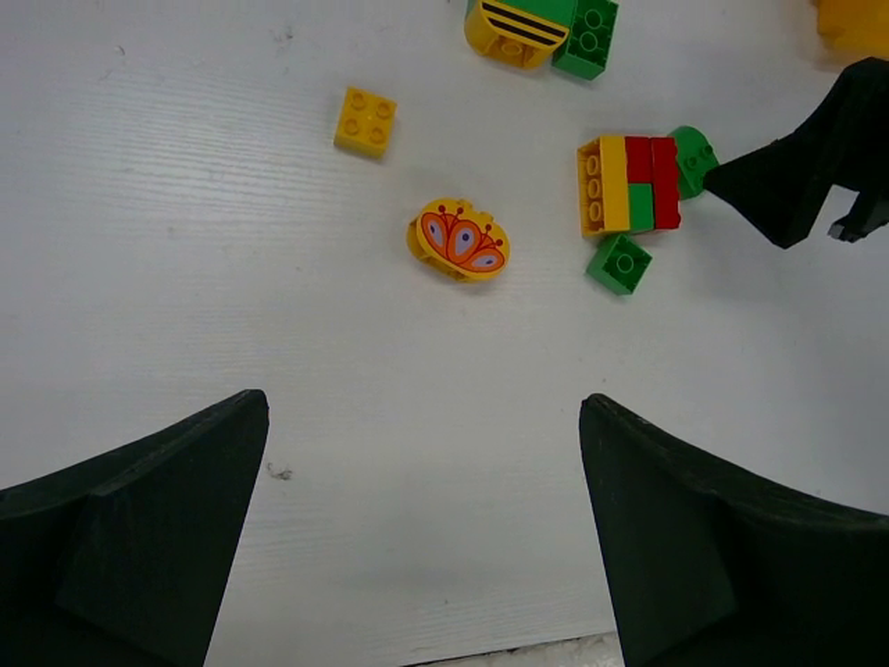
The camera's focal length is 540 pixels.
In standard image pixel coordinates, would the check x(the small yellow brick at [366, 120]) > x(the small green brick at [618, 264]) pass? no
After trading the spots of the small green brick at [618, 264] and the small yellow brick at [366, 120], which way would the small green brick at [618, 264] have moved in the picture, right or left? left
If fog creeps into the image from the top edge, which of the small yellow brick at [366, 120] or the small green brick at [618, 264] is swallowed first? the small yellow brick
